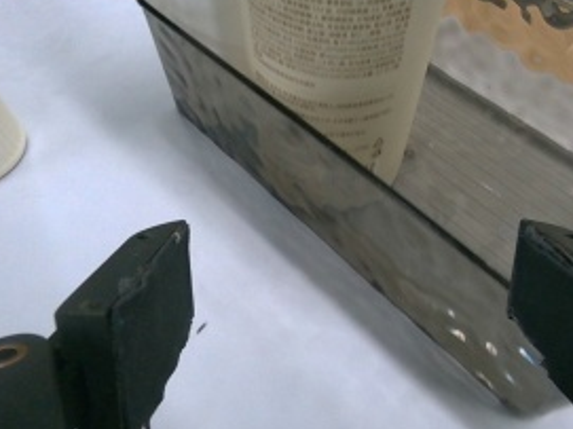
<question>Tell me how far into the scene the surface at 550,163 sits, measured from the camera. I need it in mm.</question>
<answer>258 mm</answer>
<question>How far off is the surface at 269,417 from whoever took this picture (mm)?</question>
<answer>192 mm</answer>
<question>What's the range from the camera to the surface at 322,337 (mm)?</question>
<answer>210 mm</answer>
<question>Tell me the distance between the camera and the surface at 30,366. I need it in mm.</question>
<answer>62 mm</answer>
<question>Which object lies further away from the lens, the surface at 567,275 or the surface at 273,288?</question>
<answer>The surface at 273,288</answer>
